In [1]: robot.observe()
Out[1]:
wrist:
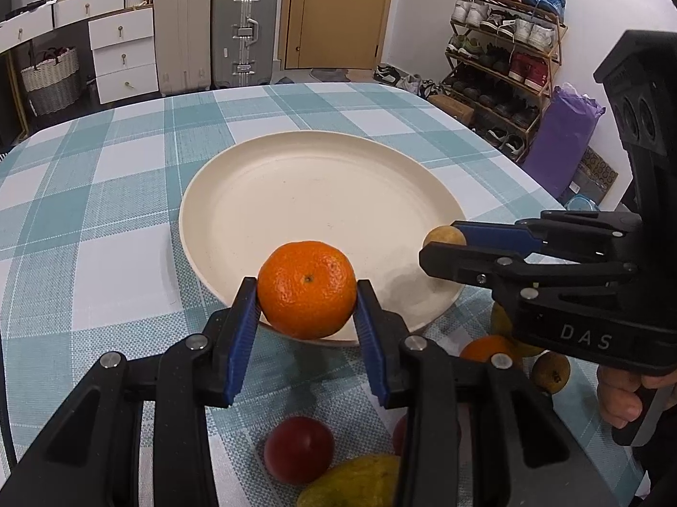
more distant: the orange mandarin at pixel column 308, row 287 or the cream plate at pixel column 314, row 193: The cream plate
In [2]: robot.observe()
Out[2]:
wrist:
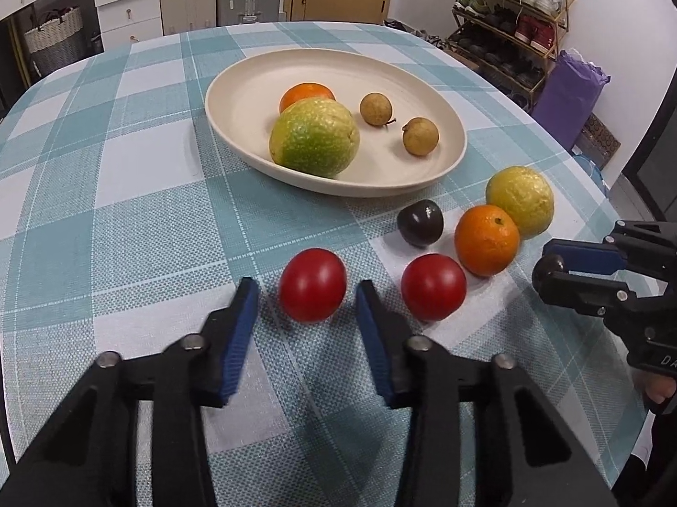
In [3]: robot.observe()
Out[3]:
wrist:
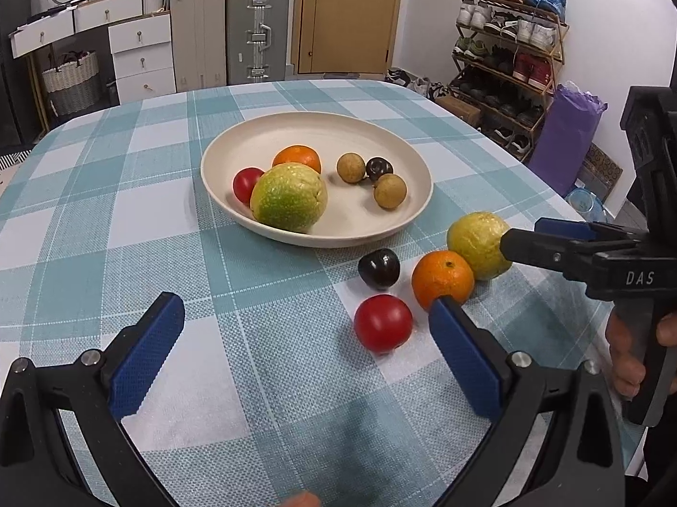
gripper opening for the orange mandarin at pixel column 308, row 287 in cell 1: 4 centimetres
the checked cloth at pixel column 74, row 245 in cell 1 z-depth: 20 centimetres
